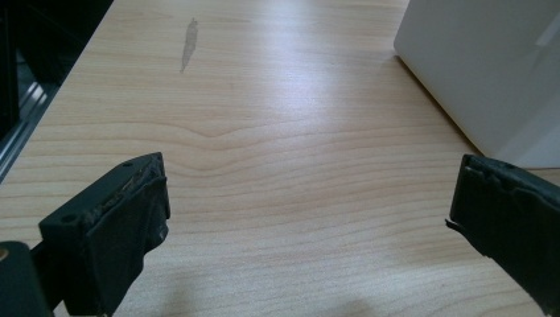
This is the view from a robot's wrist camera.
From where this photo was taken, how far away is pixel <495, 274>? Use a full sentence.
Along the camera's viewing axis, pixel <495, 274> is 13.1 cm out.
From where this photo was taken, how far away is pixel <196, 241>? Use a full sentence.
Along the camera's viewing axis, pixel <196, 241> is 12.3 cm out.
From where this photo was taken, how far away is pixel <399, 235>? Use a full sentence.
Along the camera's viewing axis, pixel <399, 235> is 13.8 cm out.
From where this photo was taken, how far away is pixel <542, 124>? Use a full sentence.
Along the camera's viewing axis, pixel <542, 124> is 14.6 cm out.
From where this photo was taken, how far away is pixel <250, 238>? Use a full sentence.
Along the camera's viewing axis, pixel <250, 238> is 12.7 cm out.
